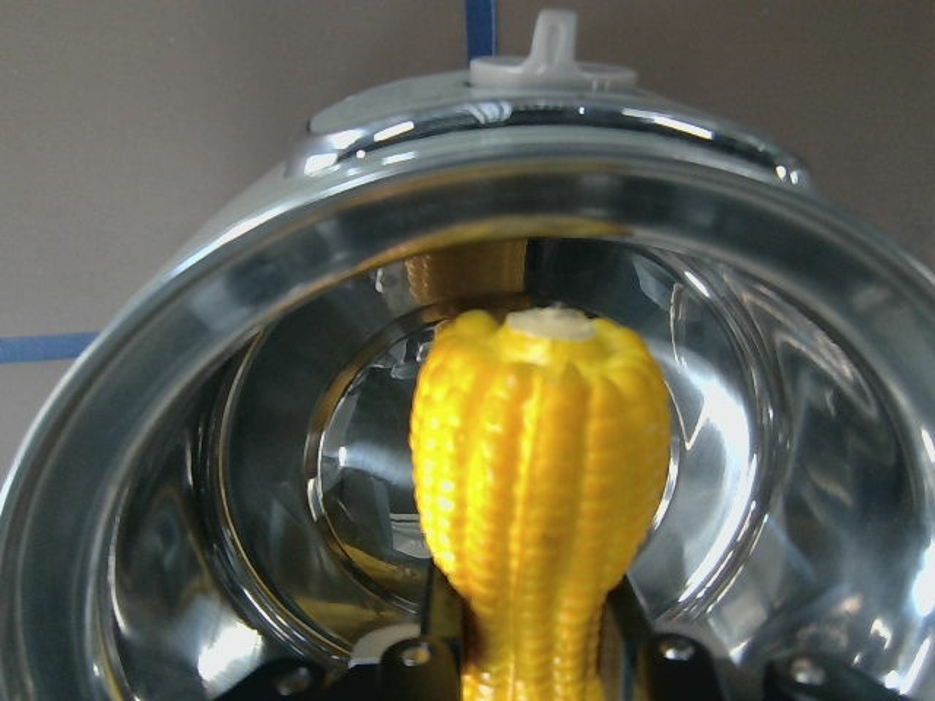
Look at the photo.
Figure out the distance from the fingertips to the corn at pixel <541, 430>. About 62 millimeters straight-line.
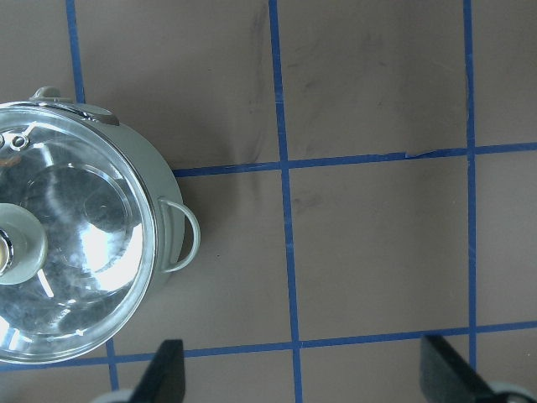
Figure out the distance from the fingertips to the lid at pixel <77, 224>. About 345 millimeters straight-line.
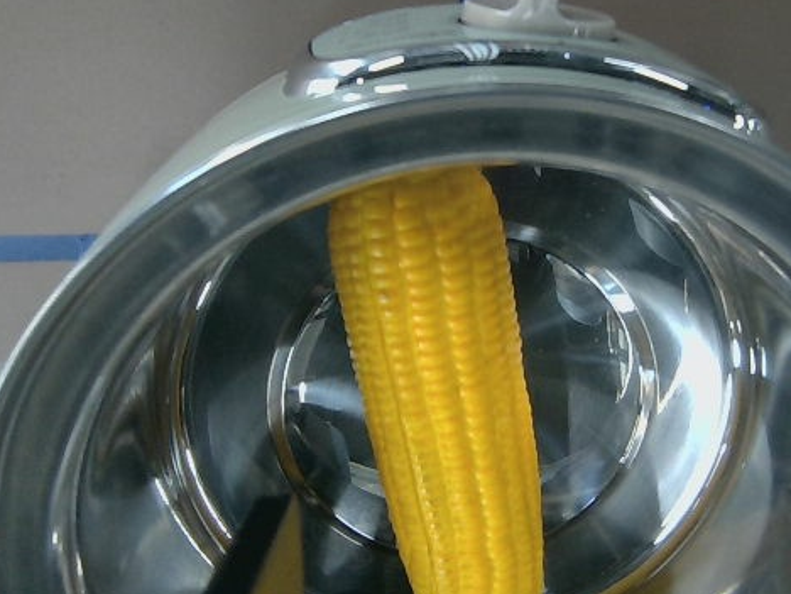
Figure out the distance from the fingertips to the pot at pixel <734, 347>. About 121 millimeters straight-line.
